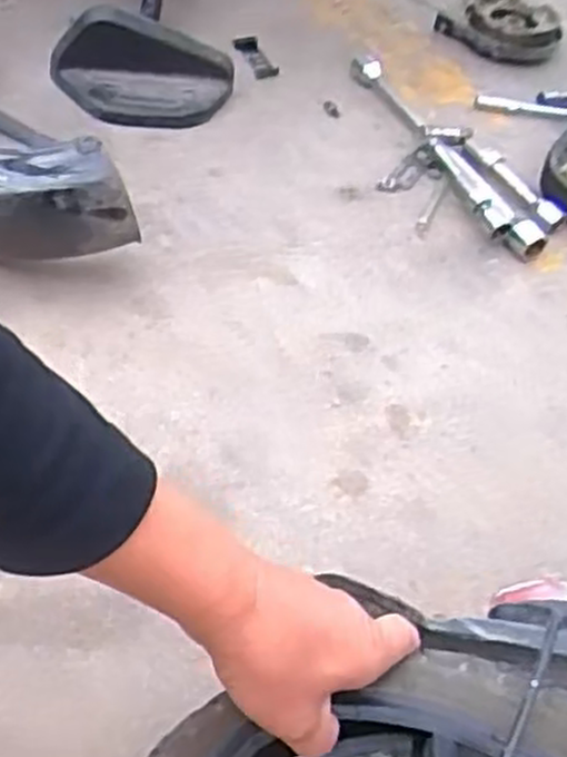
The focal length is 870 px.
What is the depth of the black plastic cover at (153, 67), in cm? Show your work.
Edge pixels: (62, 34), (219, 109)
Real span ≈ 19.0 cm
Span in pixels = √((219 − 62)² + (109 − 34)²) = 174 px
Depth = focal length × real span ÷ span in pixels = 870 × 19.0 ÷ 174 = 95.0 cm
